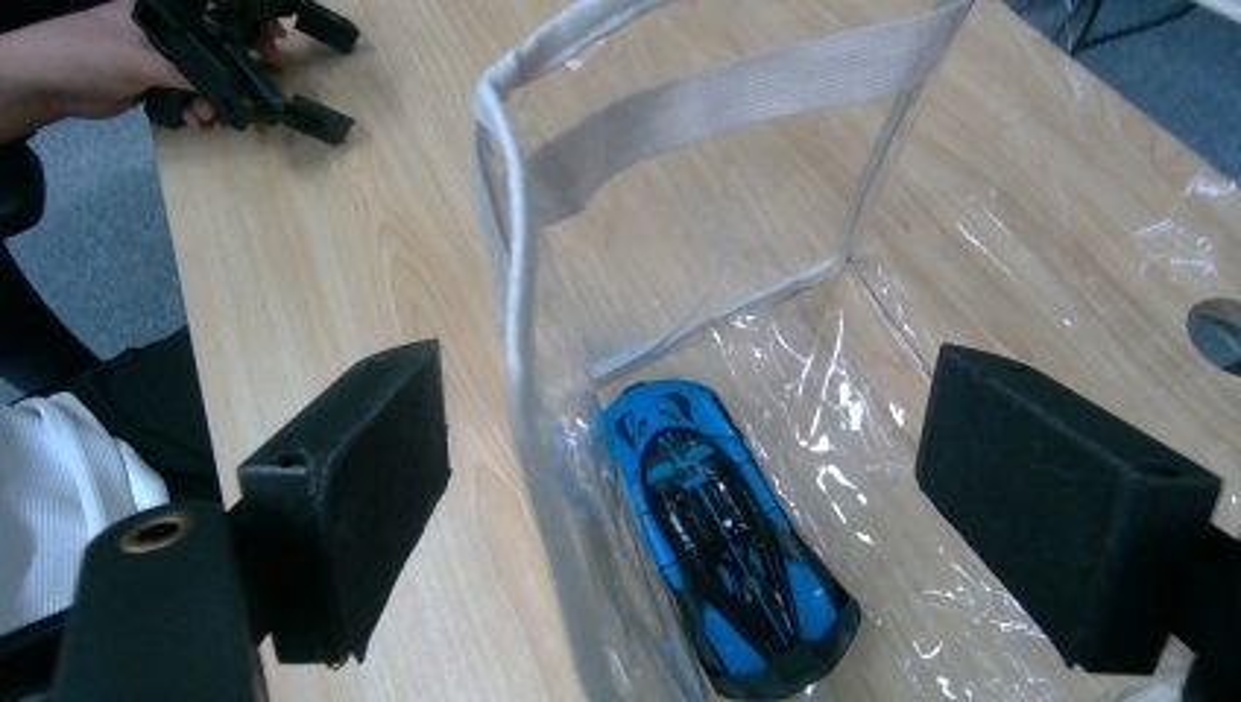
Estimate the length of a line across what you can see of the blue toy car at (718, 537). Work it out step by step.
Actual size ~ 6.0 cm
Edge pixels: (660, 566), (781, 506)
Size in the image = sqrt((781 - 660)**2 + (566 - 506)**2) = 135 px
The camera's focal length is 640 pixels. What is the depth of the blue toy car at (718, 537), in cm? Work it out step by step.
Depth = focal length * actual size / size in the image = 640 * 6.0 / 135 = 28.4 cm
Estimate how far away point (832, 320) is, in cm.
35.5
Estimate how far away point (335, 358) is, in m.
0.358
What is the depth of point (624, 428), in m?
0.311
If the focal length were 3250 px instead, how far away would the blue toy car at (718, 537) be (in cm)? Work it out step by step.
Depth = focal length * actual size / size in the image = 3250 * 6.0 / 135 = 144.4 cm
